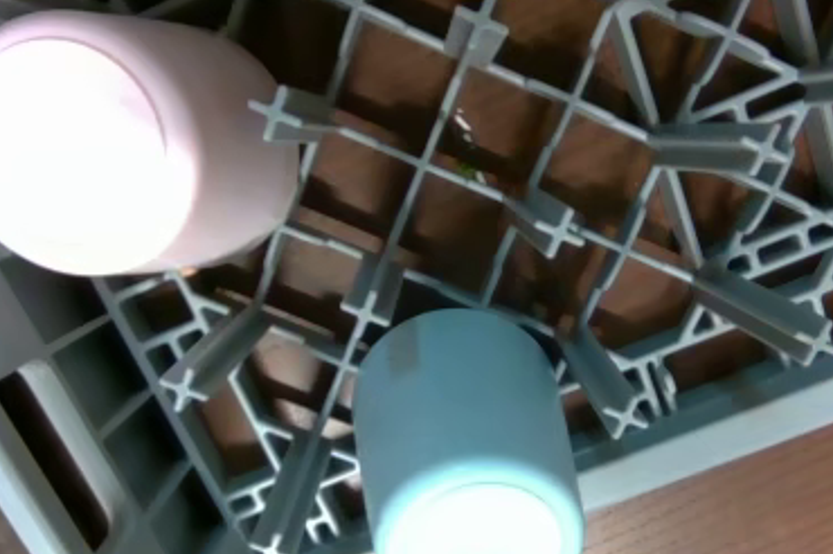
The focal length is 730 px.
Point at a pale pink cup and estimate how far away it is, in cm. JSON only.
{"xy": [120, 176], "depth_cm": 16.1}
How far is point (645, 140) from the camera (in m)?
0.247
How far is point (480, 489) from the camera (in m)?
0.187
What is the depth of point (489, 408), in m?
0.202
